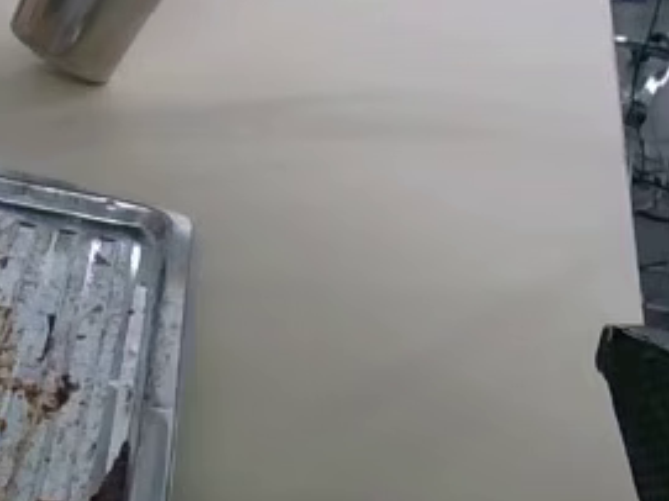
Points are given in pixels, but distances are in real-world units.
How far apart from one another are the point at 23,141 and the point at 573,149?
24.1 cm

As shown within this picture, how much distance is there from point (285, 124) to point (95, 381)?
0.194 metres

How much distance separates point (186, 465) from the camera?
0.741 ft

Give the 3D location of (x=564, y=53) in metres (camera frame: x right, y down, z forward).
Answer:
(0.125, -0.110, 0.568)

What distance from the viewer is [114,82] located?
41.1cm

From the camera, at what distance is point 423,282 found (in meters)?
0.322

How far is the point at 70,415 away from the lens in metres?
0.226

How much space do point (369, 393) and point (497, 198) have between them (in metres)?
0.148

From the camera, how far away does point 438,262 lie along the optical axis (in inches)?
13.21

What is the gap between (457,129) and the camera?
1.442 ft

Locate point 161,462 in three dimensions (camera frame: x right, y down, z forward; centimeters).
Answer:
(-4.0, 4.9, 21.7)

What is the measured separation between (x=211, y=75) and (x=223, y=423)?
0.760 ft

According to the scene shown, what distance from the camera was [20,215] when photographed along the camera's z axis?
0.961 ft

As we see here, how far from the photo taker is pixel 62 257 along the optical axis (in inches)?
11.00

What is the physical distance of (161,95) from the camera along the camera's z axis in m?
0.408

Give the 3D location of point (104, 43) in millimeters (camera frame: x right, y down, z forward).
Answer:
(-94, -84, 390)

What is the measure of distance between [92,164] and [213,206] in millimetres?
48

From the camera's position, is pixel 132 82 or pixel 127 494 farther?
pixel 132 82

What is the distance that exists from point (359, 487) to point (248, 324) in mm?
64
